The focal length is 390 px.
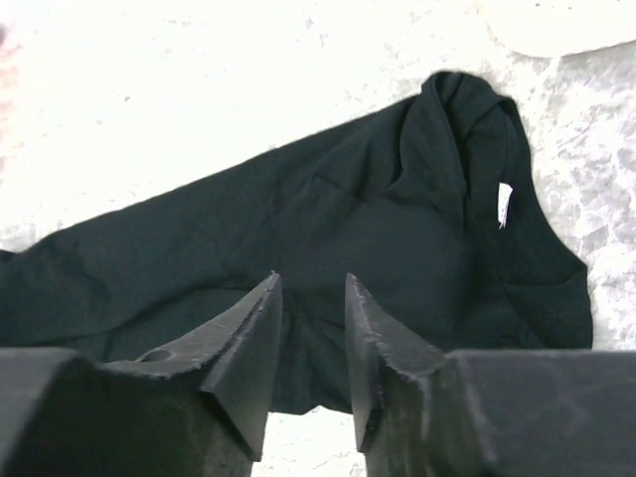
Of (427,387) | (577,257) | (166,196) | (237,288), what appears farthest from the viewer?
(166,196)

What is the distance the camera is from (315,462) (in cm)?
34.7

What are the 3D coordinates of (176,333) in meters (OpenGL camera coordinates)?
(-0.155, -0.100, -0.403)

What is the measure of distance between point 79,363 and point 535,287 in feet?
1.05

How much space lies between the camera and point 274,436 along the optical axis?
0.36m

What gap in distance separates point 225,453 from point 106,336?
434 millimetres

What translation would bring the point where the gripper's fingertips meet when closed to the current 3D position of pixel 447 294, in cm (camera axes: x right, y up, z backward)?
(10.3, -2.8, -16.5)

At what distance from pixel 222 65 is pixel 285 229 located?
0.656 ft

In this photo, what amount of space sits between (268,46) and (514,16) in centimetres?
23.3

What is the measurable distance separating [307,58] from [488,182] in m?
0.21

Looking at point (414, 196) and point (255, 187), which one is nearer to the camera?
point (414, 196)

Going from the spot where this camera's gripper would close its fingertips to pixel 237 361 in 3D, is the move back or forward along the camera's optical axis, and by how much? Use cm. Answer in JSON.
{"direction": "back", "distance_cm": 7.4}

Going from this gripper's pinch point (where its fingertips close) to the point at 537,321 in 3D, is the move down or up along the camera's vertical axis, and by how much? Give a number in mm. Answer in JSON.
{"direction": "down", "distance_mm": 46}

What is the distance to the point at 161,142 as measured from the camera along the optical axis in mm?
439

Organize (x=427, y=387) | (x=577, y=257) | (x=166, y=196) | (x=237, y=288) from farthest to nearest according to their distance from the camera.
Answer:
(x=166, y=196) > (x=237, y=288) > (x=577, y=257) > (x=427, y=387)

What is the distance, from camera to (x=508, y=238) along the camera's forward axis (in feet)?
1.01

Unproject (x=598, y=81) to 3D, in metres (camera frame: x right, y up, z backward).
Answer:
(0.214, 0.121, -0.303)

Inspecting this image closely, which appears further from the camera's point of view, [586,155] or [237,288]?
[237,288]

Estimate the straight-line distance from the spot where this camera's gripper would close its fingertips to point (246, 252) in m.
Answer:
0.25

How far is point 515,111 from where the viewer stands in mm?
312

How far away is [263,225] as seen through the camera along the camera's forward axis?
38.3cm

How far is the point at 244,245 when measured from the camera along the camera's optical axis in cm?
38.8

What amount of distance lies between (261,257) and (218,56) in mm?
230

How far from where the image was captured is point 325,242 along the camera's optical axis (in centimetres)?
36.2

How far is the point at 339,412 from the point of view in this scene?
343 mm

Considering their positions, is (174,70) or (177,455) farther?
(174,70)

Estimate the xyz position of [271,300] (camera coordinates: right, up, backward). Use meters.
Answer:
(-0.016, -0.019, -0.119)
